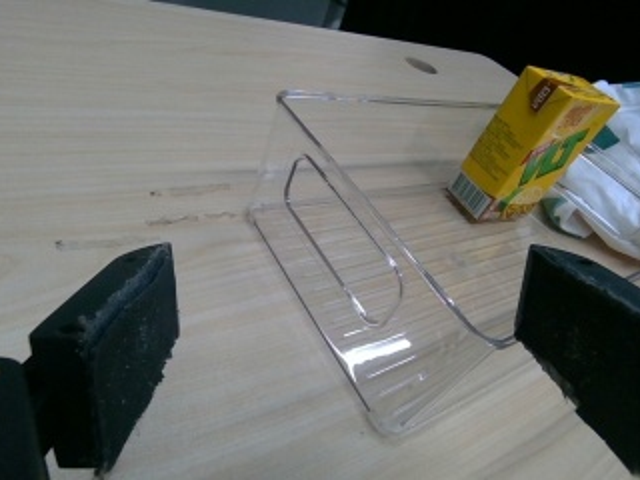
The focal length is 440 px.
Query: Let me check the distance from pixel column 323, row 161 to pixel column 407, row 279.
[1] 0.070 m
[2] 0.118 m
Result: 1
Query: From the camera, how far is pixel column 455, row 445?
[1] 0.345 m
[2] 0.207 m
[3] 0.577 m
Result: 2
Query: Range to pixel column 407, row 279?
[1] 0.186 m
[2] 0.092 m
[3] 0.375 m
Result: 1
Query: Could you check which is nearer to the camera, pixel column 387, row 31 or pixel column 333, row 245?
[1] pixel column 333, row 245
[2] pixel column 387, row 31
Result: 1
